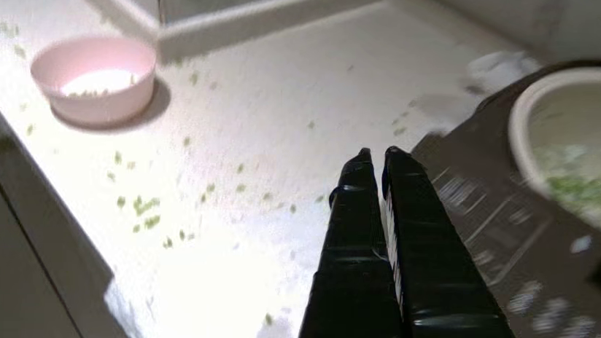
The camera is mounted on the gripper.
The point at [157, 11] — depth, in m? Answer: approximately 0.572 m
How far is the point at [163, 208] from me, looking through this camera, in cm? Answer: approximately 43.5 cm
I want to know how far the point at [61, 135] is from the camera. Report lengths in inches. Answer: approximately 19.5 in
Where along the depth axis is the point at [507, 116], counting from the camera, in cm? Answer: approximately 31.1 cm
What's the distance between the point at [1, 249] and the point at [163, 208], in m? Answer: approximately 0.337 m
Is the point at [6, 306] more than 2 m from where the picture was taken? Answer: no
